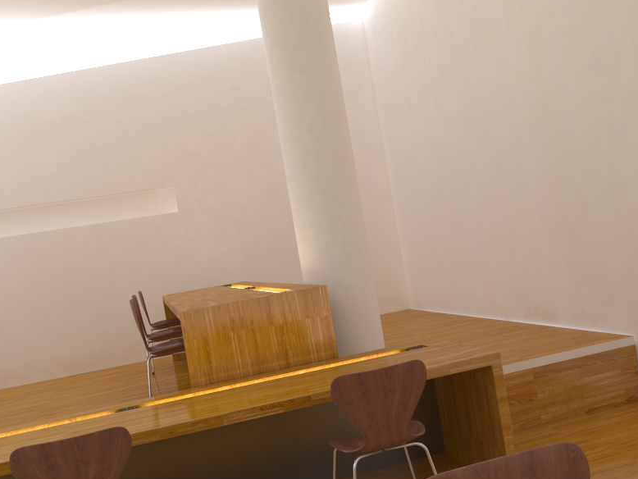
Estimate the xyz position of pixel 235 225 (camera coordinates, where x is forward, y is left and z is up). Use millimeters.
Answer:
(7346, 836, 135)

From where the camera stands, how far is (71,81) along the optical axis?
7046 millimetres

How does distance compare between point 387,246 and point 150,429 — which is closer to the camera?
point 150,429

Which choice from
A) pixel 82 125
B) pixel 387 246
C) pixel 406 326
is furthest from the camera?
pixel 387 246

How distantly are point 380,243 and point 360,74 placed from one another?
5.92 feet

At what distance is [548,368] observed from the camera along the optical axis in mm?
4031

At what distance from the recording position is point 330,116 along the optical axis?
14.0 feet

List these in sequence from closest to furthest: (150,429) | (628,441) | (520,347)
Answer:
1. (150,429)
2. (628,441)
3. (520,347)

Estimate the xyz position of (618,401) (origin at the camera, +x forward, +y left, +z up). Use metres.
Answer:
(4.13, -1.73, -0.93)

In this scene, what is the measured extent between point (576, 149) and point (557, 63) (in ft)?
1.82

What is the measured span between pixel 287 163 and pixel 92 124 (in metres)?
3.42

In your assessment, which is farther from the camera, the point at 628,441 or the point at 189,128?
the point at 189,128

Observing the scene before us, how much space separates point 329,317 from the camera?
3771 mm

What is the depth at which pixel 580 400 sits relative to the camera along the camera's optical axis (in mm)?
4069

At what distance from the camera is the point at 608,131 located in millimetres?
4142

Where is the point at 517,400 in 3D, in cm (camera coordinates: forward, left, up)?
(398, -110, -89)

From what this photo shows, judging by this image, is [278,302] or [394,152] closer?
[278,302]

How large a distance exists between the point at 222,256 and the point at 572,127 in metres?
3.90

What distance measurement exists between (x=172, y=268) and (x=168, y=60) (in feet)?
6.76

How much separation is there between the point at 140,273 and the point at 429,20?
3.57 m

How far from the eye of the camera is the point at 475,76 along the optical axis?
18.3 ft

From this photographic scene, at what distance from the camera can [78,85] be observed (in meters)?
7.06

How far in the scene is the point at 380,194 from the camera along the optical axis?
7724 mm
